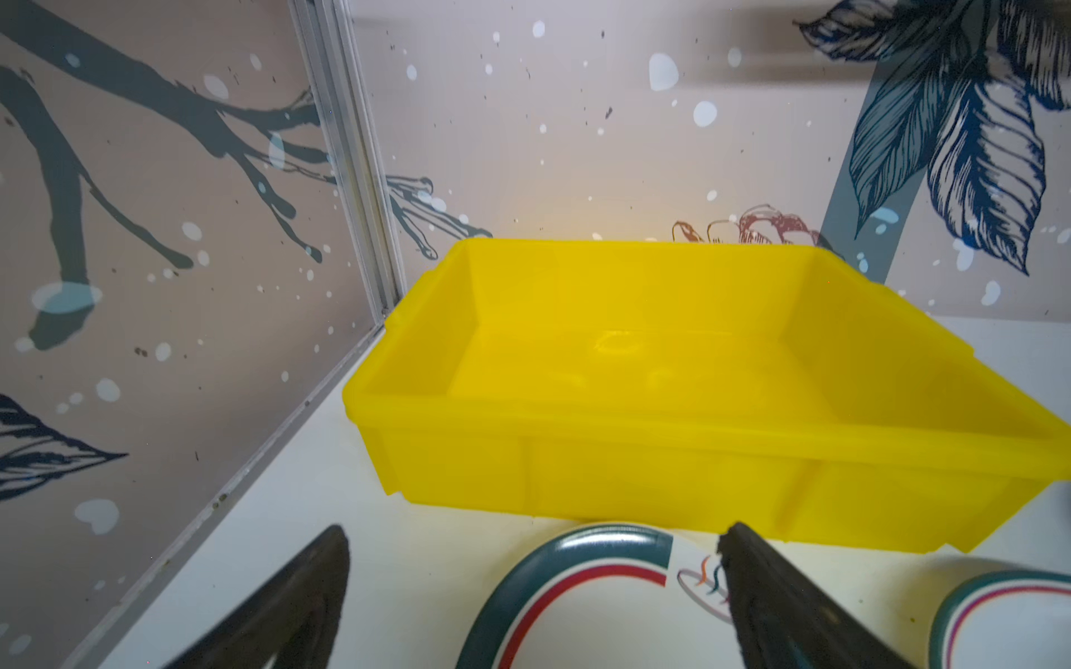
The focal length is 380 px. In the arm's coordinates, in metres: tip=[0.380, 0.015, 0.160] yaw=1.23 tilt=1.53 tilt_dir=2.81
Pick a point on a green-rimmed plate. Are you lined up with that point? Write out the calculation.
Green-rimmed plate: at (579, 544)
Where the gripper would land if lowered straight down: below the image
Gap right in the image ≈ 0.026 m
Gap up in the image ≈ 0.075 m
Image right, in the arm's axes = (cos(yaw), sin(yaw)) = (cos(1.23), sin(1.23)) = (0.334, 0.942)
Image up, in the arm's axes = (-sin(yaw), cos(yaw)) = (-0.942, 0.334)
Move = gap right × image right + gap up × image up = 0.026 × (0.334, 0.942) + 0.075 × (-0.942, 0.334) = (-0.062, 0.050) m
New position = tip + move = (0.380, 0.015) + (-0.062, 0.050) = (0.318, 0.065) m
Length of the move = √((-0.062)² + 0.050²) = 0.080 m
Lined up (within 0.02 m)? 0.080 ≥ 0.02, so no
